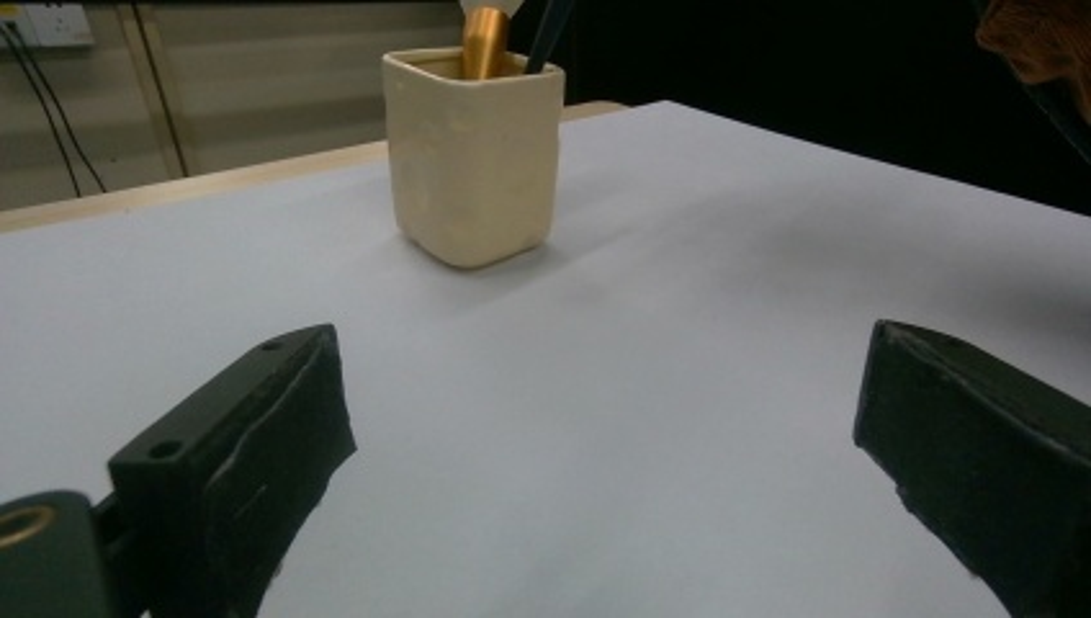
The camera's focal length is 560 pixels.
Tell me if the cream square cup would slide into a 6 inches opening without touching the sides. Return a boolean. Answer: true
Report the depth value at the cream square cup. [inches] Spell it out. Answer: eleven inches
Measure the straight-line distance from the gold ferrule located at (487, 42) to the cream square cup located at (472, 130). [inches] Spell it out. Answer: three inches
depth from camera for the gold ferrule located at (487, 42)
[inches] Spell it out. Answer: thirteen inches
